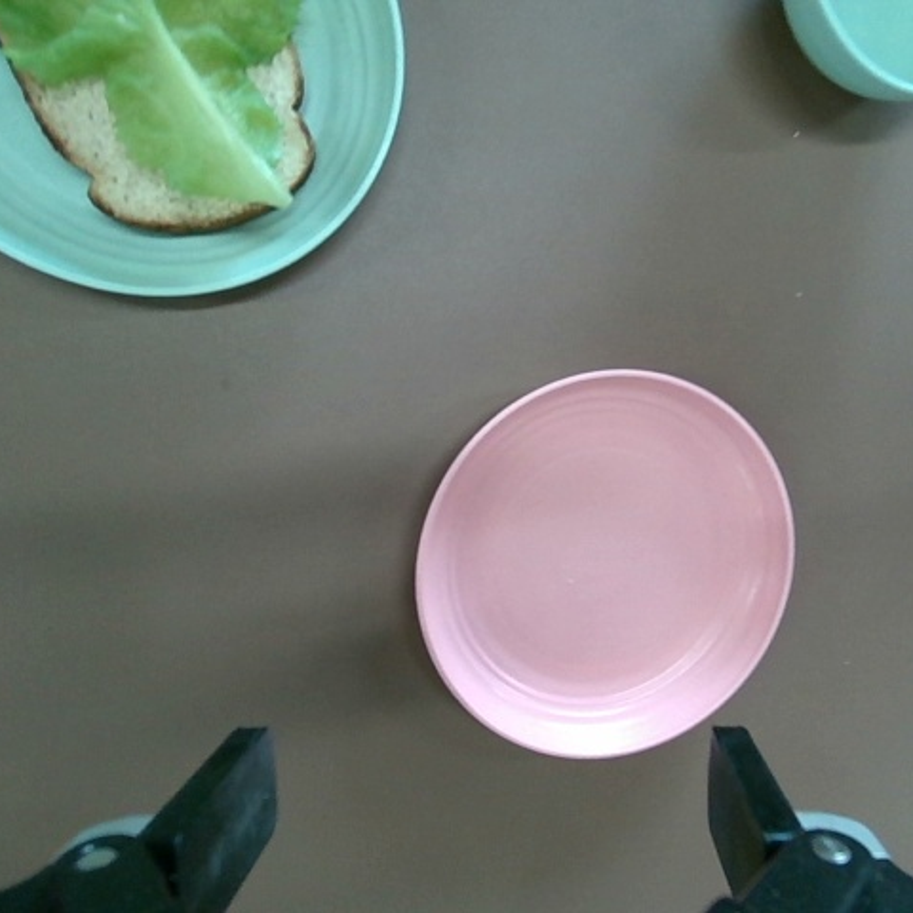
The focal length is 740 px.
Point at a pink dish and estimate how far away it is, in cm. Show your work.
Location: (605, 560)
Edge pixels: (604, 371), (604, 757)
Size in the image = 757 − 371 = 386 px
True size ≈ 19.9 cm
Distance from the camera = focal length × true size / size in the image = 740 × 19.9 / 386 = 38.2 cm
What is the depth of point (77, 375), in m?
0.311
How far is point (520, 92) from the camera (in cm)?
34.4
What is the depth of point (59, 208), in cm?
29.0
